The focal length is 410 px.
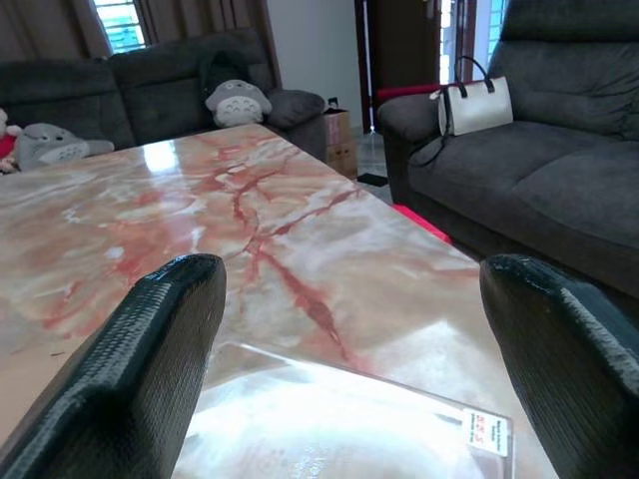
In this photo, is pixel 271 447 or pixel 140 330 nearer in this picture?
pixel 140 330

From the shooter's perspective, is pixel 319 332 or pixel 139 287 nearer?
pixel 139 287

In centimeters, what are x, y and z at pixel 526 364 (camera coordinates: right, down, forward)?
(4.1, 2.5, 8.1)

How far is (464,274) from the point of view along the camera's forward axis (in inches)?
12.40

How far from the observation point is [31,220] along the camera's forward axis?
0.528m

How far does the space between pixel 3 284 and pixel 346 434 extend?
1.201 ft

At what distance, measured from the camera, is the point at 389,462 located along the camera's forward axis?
190 millimetres

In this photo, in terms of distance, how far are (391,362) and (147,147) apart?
732 millimetres

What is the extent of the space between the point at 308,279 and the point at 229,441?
0.147 metres

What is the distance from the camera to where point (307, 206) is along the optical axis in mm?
463

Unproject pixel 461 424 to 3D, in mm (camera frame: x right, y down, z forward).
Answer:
(70, 94, 202)

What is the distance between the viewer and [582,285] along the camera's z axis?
73mm

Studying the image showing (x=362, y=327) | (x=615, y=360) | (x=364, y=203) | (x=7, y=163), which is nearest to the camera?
(x=615, y=360)

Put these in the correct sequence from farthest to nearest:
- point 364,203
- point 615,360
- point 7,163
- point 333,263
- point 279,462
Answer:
point 7,163
point 364,203
point 333,263
point 279,462
point 615,360

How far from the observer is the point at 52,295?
35.6cm

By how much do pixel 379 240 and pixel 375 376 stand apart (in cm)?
16.2

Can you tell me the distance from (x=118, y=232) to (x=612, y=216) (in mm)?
1049

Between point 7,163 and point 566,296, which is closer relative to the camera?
point 566,296

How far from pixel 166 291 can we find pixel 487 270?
7.3 cm

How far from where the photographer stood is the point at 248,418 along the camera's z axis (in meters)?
0.220

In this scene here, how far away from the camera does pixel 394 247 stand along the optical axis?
0.360 m

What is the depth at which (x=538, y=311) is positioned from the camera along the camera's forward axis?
0.076 meters

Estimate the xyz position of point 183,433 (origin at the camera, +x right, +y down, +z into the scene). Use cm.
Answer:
(-2.6, 3.7, 7.6)
